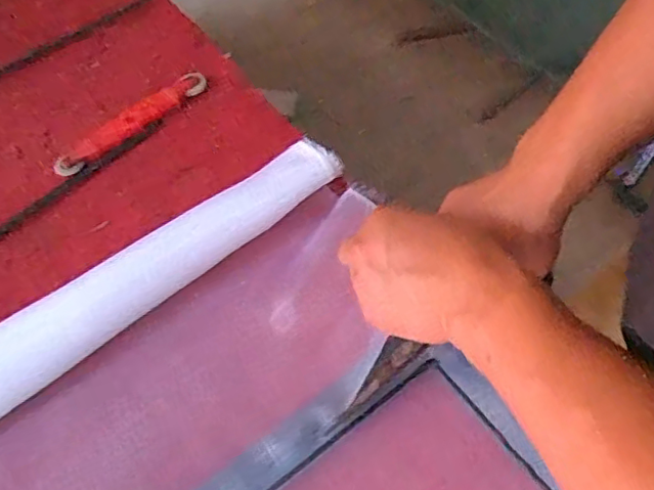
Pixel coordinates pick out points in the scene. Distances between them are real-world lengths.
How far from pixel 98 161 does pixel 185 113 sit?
4.36 inches

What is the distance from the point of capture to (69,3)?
3.042 ft

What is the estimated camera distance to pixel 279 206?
23.38 inches

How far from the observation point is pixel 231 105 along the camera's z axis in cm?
73.0

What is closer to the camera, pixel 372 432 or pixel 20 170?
pixel 372 432

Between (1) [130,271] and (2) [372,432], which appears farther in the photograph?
(1) [130,271]

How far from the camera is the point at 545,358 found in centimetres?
30.9

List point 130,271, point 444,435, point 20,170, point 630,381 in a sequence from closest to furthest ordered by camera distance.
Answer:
point 630,381, point 444,435, point 130,271, point 20,170

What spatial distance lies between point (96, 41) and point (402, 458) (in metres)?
0.637

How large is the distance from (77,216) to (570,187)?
49.0 cm

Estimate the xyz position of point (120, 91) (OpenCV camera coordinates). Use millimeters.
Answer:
(-258, -192, 775)

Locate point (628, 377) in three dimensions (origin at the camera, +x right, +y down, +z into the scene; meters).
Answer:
(0.141, 0.062, 0.279)

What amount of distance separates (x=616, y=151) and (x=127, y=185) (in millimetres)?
485

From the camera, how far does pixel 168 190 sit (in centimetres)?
67.0

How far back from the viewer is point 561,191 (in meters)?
0.427

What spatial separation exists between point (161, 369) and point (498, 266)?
325 mm

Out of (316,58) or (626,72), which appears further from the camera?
(316,58)

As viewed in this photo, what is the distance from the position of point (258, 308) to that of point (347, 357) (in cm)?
10.0

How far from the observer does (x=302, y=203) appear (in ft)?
1.984

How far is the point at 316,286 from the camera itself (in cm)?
55.7

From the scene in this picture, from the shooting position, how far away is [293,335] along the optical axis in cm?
54.3

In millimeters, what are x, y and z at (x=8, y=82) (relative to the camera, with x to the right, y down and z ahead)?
(-378, -194, 743)

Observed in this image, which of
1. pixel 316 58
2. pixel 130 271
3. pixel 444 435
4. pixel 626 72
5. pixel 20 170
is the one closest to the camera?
pixel 626 72
